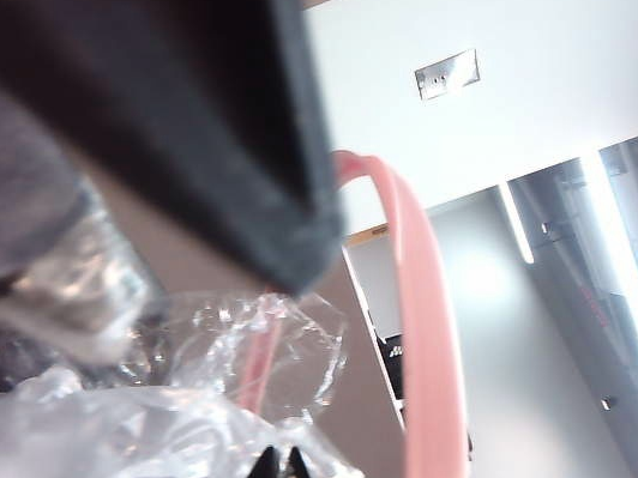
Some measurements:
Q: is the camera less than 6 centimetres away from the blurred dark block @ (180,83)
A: yes
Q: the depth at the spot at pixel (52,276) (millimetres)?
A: Approximately 75 millimetres.
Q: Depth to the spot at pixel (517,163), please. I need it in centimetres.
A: 228.0 centimetres from the camera.
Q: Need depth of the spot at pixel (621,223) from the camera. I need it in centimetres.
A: It's about 403.6 centimetres away.
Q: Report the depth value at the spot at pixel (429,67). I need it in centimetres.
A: Looks like 196.7 centimetres.
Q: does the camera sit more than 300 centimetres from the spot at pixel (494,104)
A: no
